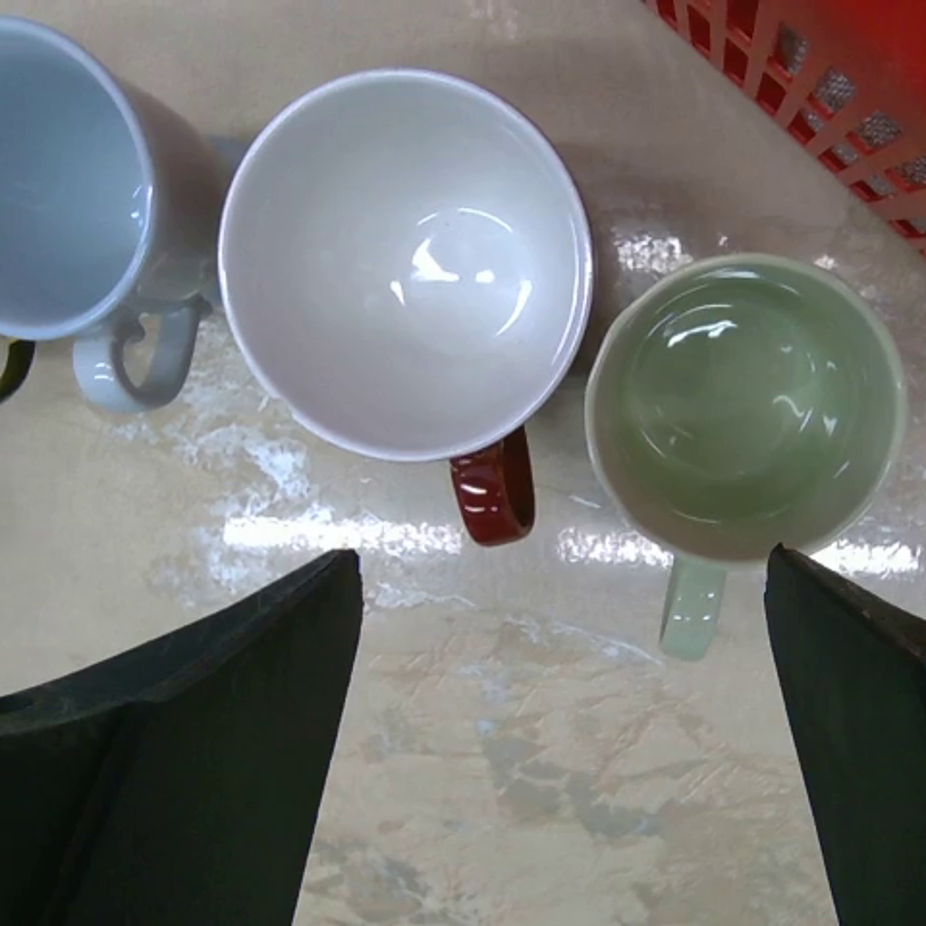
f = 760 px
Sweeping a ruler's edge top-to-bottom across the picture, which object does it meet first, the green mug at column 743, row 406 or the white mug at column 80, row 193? The white mug.
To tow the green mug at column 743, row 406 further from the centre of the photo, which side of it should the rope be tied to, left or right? Right.
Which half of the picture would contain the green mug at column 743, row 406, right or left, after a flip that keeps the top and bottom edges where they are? Left.
